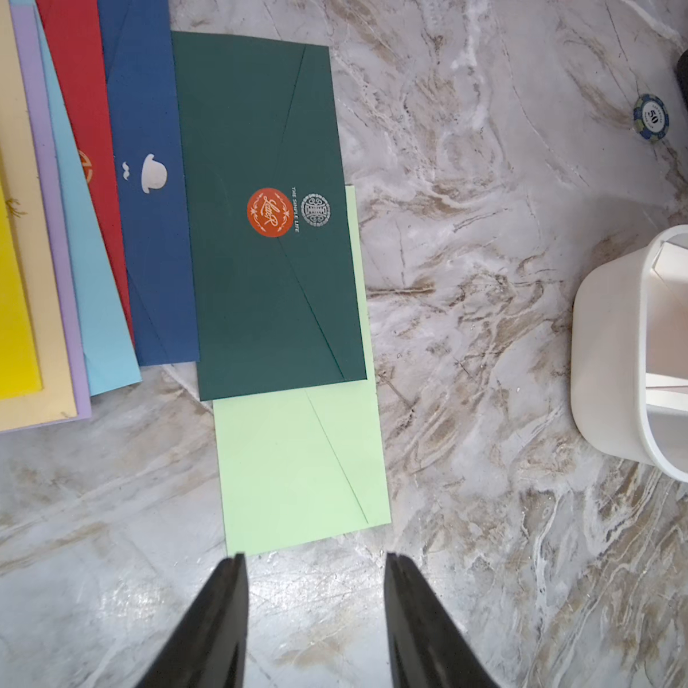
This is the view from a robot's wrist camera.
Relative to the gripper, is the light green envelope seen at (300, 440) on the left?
yes
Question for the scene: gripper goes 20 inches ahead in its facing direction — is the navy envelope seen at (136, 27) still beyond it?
no
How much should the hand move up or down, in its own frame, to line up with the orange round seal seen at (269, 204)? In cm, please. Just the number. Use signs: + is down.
-5.6
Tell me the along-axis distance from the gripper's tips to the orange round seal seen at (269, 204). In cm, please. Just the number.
20.6
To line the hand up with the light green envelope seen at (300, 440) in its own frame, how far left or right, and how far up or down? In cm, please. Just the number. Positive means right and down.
-1.2, 7.3
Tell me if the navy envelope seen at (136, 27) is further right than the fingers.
no
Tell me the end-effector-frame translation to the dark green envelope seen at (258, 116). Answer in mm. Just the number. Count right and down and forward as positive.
-40, -105, 233
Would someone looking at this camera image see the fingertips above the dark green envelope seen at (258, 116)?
no
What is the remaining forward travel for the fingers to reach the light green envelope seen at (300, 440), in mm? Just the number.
139
